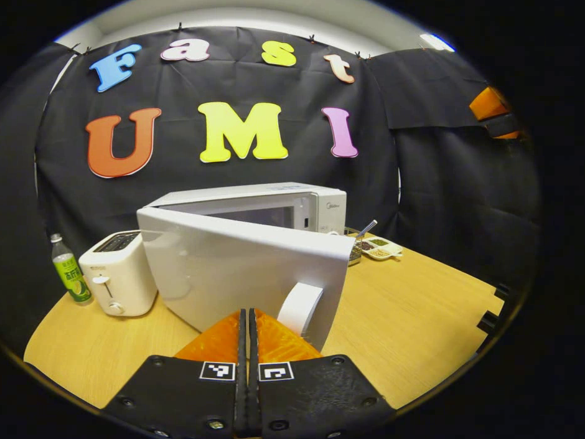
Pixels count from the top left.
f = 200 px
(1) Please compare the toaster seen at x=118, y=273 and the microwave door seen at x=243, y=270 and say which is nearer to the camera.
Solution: the microwave door
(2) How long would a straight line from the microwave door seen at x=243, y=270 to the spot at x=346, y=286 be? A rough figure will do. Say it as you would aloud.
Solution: thirty-seven centimetres
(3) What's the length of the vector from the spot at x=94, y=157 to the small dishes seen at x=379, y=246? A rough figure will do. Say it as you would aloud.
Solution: one hundred seven centimetres
